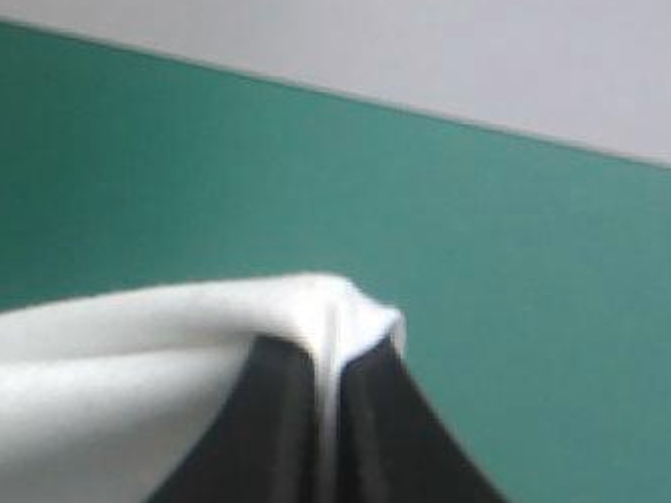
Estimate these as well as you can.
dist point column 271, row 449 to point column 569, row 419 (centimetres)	49.2
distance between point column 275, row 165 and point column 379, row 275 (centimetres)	10.3
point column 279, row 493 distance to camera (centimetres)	8.4
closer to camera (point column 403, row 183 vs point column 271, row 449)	point column 271, row 449
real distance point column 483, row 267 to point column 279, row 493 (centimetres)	53.2
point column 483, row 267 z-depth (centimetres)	60.8
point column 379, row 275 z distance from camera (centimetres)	59.8
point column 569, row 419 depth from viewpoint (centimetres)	55.9
